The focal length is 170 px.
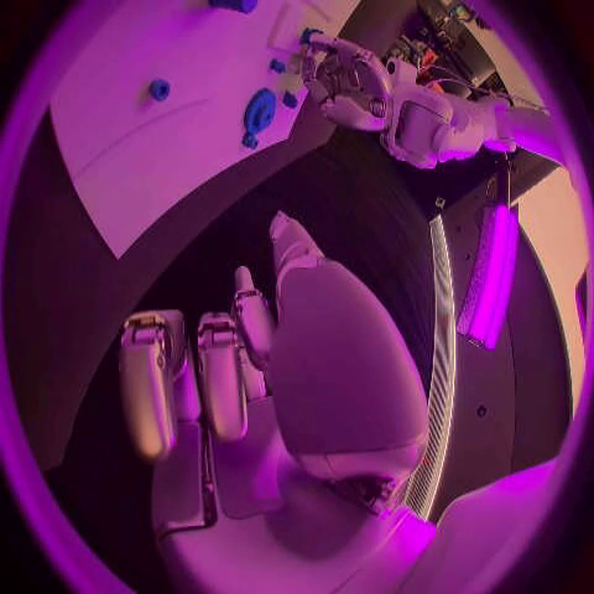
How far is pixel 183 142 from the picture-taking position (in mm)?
131

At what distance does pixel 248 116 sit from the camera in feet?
0.580

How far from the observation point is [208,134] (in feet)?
0.501

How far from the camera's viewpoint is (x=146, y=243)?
0.579ft

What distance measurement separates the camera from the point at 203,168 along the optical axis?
0.191 meters

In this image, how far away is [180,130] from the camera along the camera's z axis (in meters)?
0.115
